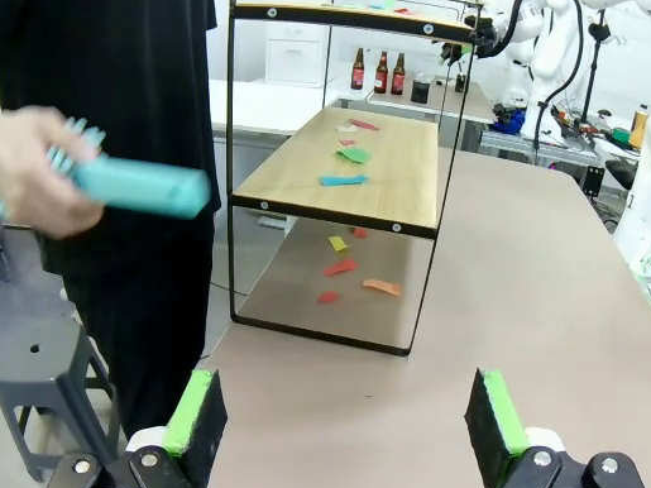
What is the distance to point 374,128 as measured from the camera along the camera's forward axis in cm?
67.9

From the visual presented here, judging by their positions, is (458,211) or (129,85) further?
(458,211)

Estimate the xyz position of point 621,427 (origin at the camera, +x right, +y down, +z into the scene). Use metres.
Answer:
(0.320, 0.200, 0.398)

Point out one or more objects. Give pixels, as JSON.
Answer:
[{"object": "brush", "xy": [138, 183]}]

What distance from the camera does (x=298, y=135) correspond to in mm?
613

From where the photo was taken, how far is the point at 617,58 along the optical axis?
9.507ft

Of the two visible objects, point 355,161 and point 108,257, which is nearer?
point 355,161

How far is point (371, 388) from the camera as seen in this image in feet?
1.47

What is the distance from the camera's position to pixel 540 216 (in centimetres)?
84.9

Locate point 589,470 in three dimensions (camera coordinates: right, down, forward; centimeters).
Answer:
(6.1, 5.3, 8.5)

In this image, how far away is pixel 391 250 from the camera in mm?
687

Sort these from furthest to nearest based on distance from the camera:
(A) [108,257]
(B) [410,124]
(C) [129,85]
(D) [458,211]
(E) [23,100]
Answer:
(D) [458,211]
(B) [410,124]
(A) [108,257]
(C) [129,85]
(E) [23,100]

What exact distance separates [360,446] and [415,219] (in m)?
0.21

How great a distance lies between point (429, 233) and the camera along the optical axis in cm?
41.5

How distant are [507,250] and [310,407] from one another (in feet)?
1.49

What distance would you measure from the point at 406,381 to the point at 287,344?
13.5 centimetres

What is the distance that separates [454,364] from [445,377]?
0.03 metres

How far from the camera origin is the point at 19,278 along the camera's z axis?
1.86 m
